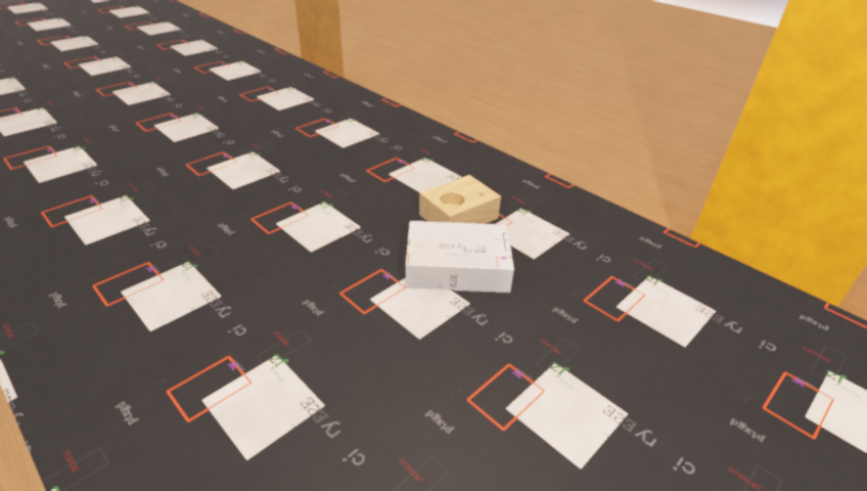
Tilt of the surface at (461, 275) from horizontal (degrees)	90
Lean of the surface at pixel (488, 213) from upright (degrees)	0
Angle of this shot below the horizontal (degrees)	38
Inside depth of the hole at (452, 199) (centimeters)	1.5
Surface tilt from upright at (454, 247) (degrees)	90
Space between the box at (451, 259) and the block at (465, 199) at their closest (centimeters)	1.2
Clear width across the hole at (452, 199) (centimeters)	2.9
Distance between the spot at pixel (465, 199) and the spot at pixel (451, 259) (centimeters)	11.1
